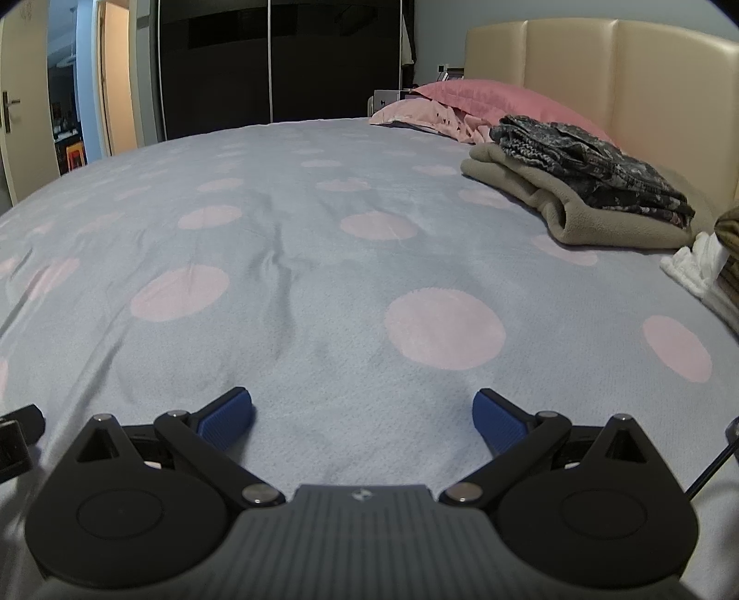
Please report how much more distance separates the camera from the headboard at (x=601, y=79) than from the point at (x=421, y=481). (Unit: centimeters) 58.2
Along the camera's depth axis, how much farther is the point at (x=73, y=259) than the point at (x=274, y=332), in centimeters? 7.9
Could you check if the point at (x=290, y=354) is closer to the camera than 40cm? Yes.
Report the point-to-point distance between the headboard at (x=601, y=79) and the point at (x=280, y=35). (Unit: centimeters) 180.0
